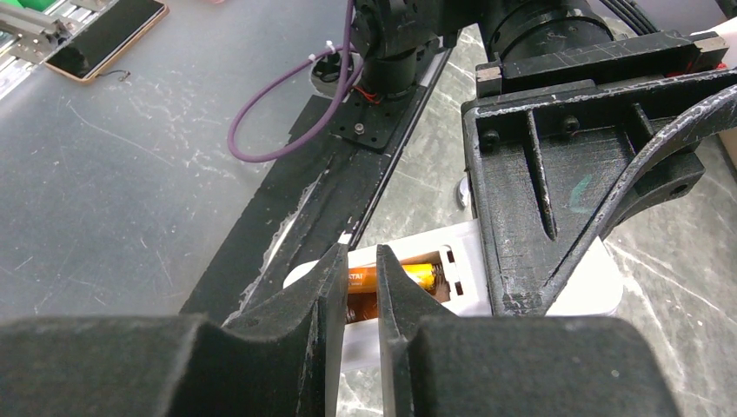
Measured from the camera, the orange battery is 6 inches away.
